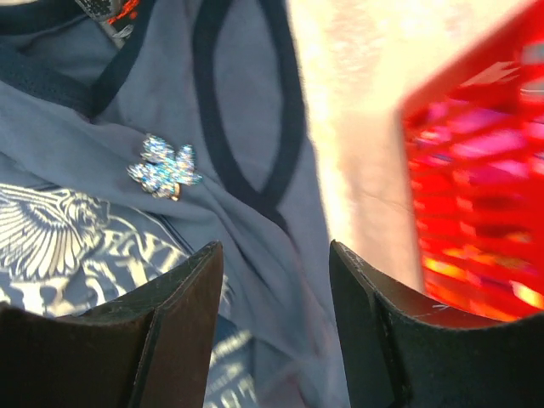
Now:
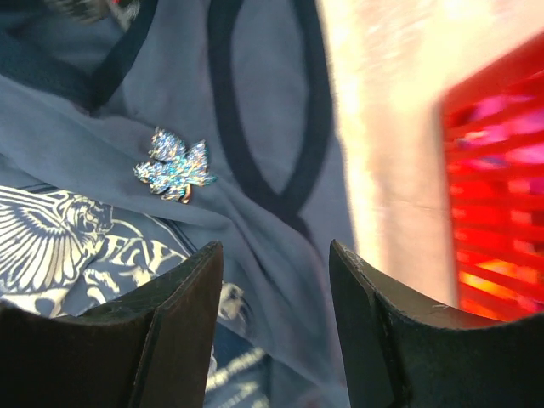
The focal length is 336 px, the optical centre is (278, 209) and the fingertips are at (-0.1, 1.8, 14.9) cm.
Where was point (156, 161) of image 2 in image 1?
[148, 162]
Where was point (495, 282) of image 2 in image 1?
[450, 265]
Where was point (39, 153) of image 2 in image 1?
[45, 156]
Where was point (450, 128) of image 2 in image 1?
[410, 131]
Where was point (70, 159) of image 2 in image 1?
[73, 161]
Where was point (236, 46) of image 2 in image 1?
[218, 62]
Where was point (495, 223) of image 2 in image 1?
[448, 212]
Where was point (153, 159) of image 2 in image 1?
[146, 161]
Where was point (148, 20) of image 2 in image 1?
[140, 40]
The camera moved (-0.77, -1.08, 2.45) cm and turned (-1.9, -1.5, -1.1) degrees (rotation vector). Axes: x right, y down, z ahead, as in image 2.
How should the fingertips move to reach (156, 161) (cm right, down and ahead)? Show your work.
In image 1: (148, 162)
Lens distortion: small
With the camera's turn undone = (148, 162) rotated by (1.9, 1.5, 1.1) degrees = (158, 149)
Disparity in y = 149 − 161 = -12 px
Pixels from centre = 149 − 209 = -60 px
Depth = (focal length × move down − pixels from centre × move ahead) / disparity = (336 × (-1.08) − (-60) × 2.45) / (-12) = (-362.88 − (-147)) / (-12) = -215.88 / (-12) = 18.0 cm
Right of the camera = (x − centre x) × depth / focal length = (156 − 278) × 18.0 / 336 = -6.5 cm
Down from the camera = (y − centre y) × depth / focal length = (161 − 209) × 18.0 / 336 = -2.6 cm
Offset = (right, down, depth) − fingertips = (-6.5, -2.6, 18.0) − (-0.1, 1.8, 14.9) = (-6.4, -4.4, 3.1) cm
Is that point where the fingertips would close? no
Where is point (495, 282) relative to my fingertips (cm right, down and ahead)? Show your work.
In image 1: (450, 265)
Lens distortion: small
With the camera's turn undone = (450, 265) rotated by (1.9, 1.5, 1.1) degrees = (459, 258)
Disparity in x = 459 − 495 = -36 px
Pixels from centre = 459 − 278 = 181 px
Depth = (focal length × move right − pixels from centre × move ahead) / disparity = (336 × (-0.77) − 181 × 2.45) / (-36) = (-258.72 − 443.45) / (-36) = -702.17 / (-36) = 19.5 cm
Right of the camera ≈ 12.8 cm
Down from the camera ≈ 4.3 cm
Offset = (right, down, depth) − fingertips = (12.8, 4.3, 19.5) − (-0.1, 1.8, 14.9) = (12.9, 2.5, 4.6) cm
Is that point where the fingertips would close? no
